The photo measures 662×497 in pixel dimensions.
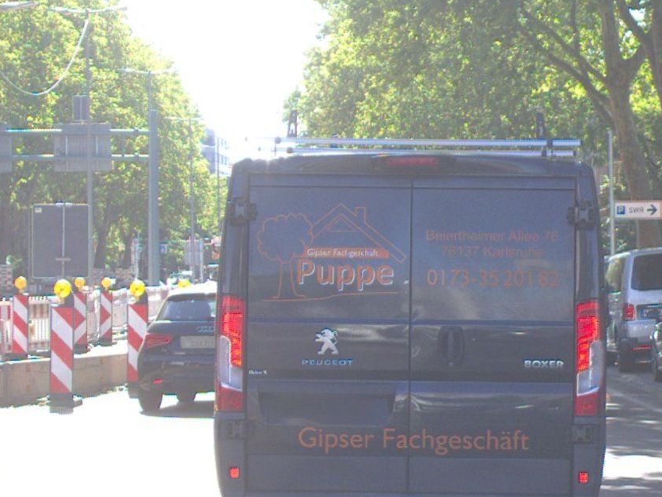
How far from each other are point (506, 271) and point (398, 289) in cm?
54

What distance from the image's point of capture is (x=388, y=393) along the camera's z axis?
1349 cm

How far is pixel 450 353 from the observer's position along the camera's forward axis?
44.1ft

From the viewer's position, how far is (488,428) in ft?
43.9

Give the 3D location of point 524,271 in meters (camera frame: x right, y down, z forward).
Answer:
(0.96, 0.11, 13.47)

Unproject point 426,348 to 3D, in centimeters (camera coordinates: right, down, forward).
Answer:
(47, 49, 1347)

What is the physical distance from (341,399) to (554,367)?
1070 millimetres

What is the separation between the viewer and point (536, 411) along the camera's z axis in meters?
13.5

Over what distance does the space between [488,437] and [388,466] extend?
521mm

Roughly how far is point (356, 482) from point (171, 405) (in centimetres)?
1733

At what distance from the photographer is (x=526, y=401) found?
13.5 meters

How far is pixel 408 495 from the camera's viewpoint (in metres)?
13.5

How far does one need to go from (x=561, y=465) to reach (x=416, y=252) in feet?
4.18

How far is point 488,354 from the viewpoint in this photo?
43.9 feet

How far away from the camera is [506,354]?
13411 mm

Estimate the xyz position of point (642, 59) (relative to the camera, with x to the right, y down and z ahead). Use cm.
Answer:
(781, -472, 6791)

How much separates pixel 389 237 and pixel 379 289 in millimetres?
264

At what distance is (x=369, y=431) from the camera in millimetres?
13515
